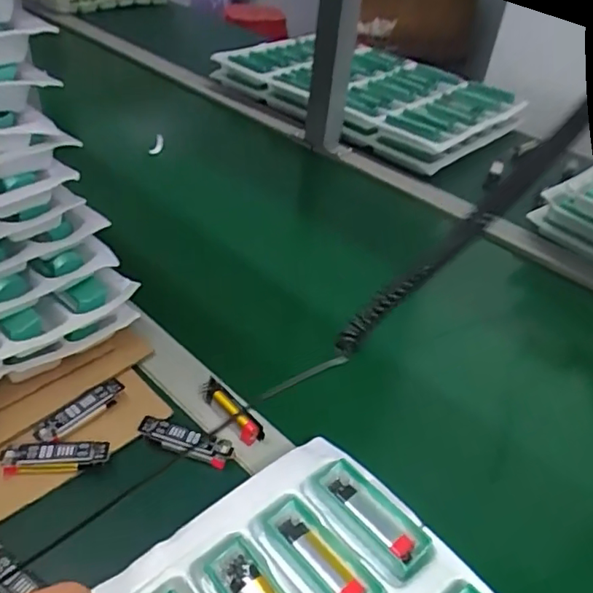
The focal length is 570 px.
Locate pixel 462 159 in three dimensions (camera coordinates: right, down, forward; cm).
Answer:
(23.6, -19.4, 80.9)

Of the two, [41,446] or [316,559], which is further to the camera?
[41,446]

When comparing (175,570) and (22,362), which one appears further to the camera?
(22,362)

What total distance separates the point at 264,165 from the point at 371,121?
0.635ft

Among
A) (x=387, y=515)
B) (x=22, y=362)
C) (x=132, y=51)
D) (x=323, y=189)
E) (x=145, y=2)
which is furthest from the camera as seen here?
(x=145, y=2)

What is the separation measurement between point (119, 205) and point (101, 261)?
375 millimetres

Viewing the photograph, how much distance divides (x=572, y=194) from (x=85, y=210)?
0.52 m

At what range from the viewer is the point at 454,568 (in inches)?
13.76

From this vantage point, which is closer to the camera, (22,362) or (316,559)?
(316,559)

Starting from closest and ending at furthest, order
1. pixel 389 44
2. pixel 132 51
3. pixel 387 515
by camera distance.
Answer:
pixel 387 515 < pixel 132 51 < pixel 389 44

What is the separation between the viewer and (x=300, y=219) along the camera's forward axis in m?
0.97

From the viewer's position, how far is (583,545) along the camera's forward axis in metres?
0.94

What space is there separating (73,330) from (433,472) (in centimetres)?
68.6

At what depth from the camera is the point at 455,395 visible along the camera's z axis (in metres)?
0.90

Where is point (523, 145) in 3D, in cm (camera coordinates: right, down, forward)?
(33.7, -22.5, 84.4)

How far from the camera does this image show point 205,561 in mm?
342

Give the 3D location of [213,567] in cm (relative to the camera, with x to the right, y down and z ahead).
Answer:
(-4.9, 16.2, 34.0)

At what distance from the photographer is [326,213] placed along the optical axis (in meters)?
0.95

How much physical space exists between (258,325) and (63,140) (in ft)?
1.22

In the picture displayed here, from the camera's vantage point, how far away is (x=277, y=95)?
92.1cm

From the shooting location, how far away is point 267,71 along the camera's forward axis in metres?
0.95

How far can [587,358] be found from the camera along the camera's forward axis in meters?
0.81

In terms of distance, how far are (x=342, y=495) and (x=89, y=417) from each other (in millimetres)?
194
